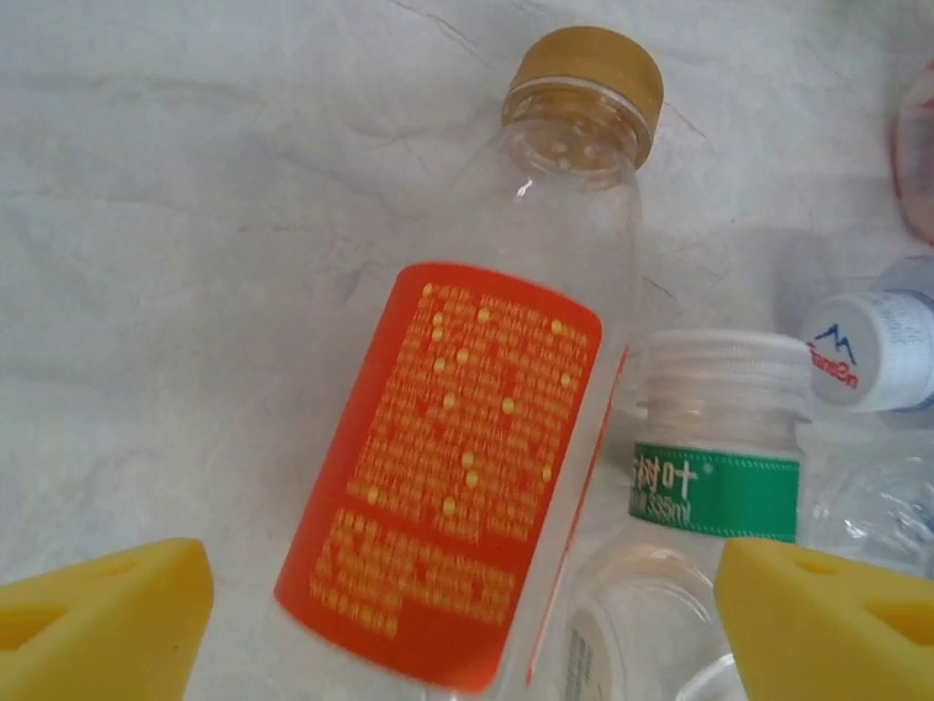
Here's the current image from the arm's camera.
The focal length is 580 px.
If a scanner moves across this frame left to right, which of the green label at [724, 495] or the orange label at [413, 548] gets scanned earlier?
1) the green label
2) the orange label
2
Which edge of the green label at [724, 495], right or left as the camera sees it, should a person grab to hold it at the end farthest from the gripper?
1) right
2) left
1
